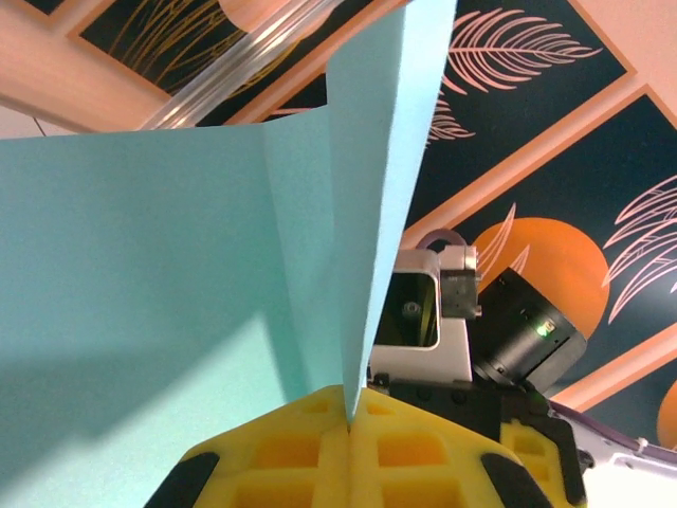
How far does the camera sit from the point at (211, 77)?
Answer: 29.0 inches
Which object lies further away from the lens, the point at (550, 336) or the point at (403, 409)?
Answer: The point at (550, 336)
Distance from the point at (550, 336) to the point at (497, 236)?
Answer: 17.3 inches
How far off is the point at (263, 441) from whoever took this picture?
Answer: 2.8 inches
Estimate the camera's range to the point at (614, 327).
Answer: 25.1 inches
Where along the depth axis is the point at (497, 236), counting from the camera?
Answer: 26.3 inches
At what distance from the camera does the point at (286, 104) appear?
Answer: 29.4 inches
